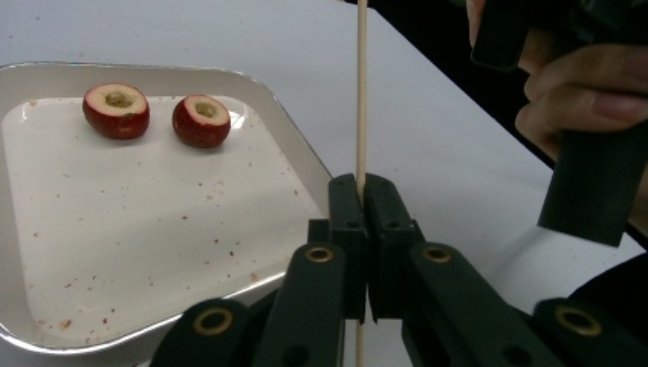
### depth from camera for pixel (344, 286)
64 mm

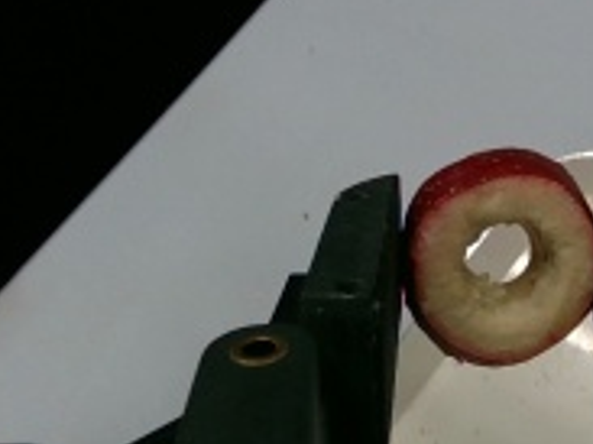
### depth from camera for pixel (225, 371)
70 mm

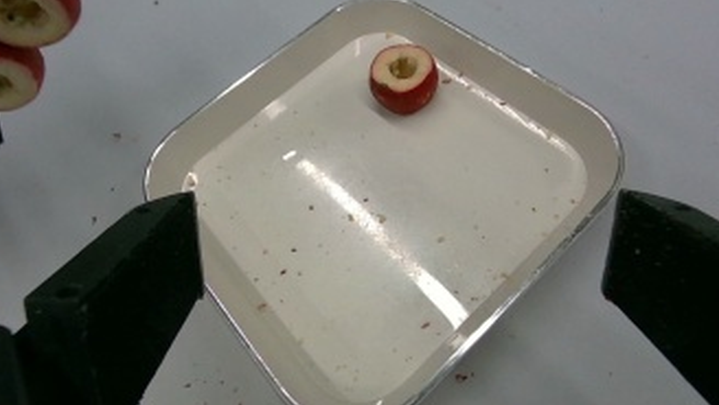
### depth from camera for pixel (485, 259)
175 mm

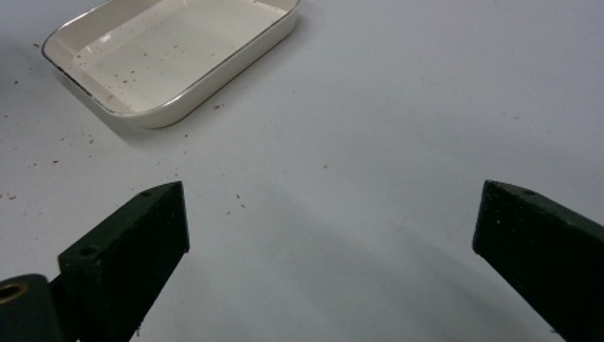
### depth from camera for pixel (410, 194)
136 mm

